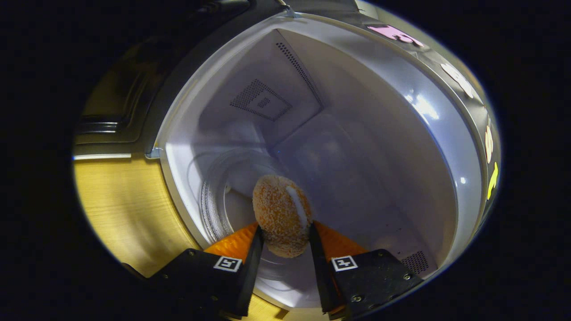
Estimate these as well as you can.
[INFO] the clamped bun near (x=281, y=215) distance from viewpoint (metres): 0.118
[INFO] more distant of the spot at pixel (x=249, y=257) / the spot at pixel (x=202, y=223): spot at pixel (x=202, y=223)
[INFO] the spot at pixel (x=182, y=150) camera range (metres): 0.120
[INFO] the spot at pixel (x=336, y=203)/the spot at pixel (x=217, y=139) farther from lens: spot at pixel (x=336, y=203)
[INFO] depth of the spot at pixel (x=278, y=233) (metres): 0.117
[INFO] camera depth of the spot at pixel (x=209, y=158) (metres): 0.148
